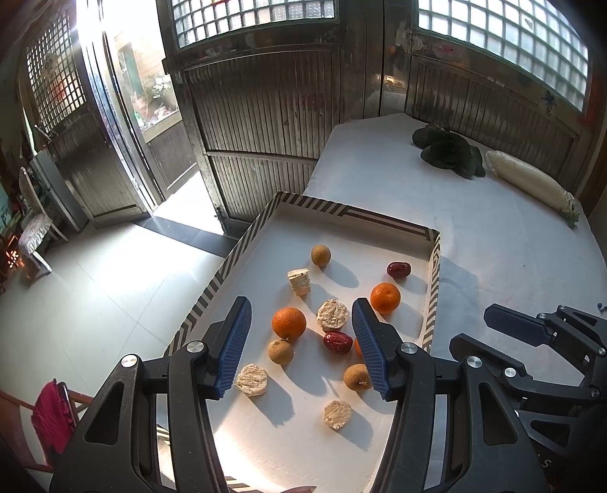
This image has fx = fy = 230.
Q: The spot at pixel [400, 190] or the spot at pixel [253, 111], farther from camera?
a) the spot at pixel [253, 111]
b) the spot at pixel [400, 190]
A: a)
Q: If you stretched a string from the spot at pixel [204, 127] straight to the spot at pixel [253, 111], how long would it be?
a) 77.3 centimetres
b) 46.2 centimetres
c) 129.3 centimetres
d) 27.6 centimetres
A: d)
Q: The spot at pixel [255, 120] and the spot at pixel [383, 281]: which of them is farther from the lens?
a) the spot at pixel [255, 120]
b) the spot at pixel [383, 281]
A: a)
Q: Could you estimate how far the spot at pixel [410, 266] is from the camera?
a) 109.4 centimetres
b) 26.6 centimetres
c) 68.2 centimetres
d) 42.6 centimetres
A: b)
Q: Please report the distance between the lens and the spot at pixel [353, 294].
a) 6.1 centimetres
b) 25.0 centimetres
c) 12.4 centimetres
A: b)
